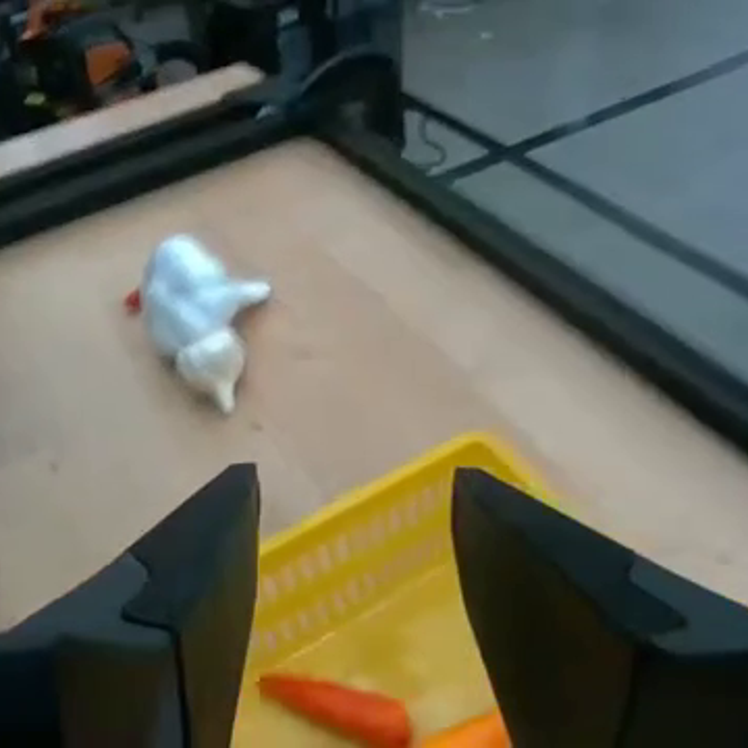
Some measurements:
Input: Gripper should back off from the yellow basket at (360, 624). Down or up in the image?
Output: up
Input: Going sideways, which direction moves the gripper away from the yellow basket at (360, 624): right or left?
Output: left
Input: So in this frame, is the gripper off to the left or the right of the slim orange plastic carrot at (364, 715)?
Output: left
